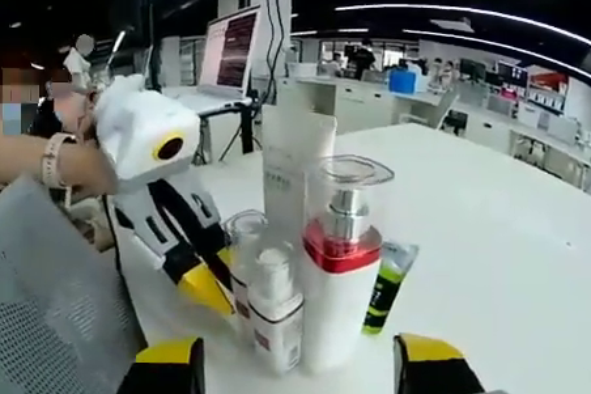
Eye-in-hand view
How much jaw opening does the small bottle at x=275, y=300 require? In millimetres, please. 32
